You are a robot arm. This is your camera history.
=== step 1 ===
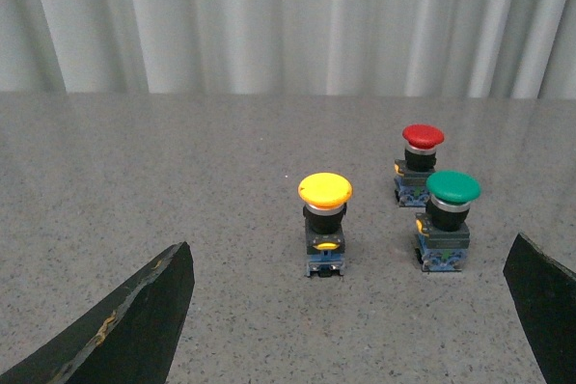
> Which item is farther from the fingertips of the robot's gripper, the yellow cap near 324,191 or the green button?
green button
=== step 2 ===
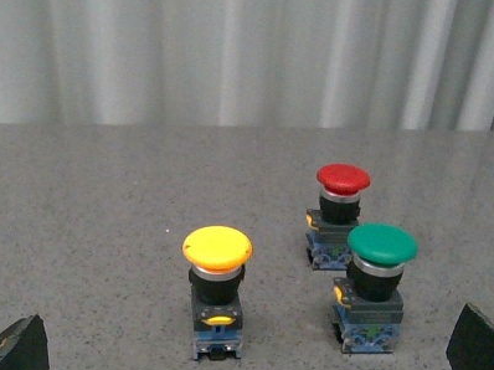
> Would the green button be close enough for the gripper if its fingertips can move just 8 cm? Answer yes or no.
No
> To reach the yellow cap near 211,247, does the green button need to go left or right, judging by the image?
left
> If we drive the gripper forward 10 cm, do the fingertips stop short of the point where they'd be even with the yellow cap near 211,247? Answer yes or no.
Yes
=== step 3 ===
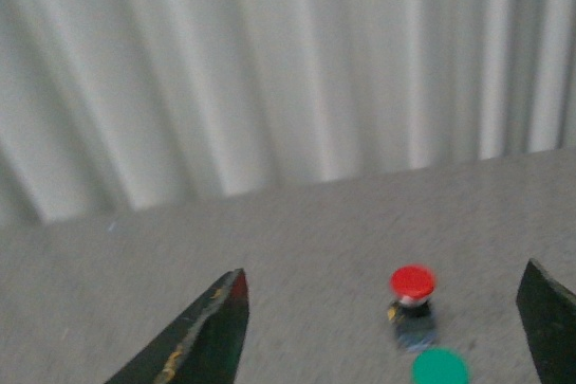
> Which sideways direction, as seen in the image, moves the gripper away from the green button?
left
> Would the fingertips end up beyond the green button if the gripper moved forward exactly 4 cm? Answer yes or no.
No
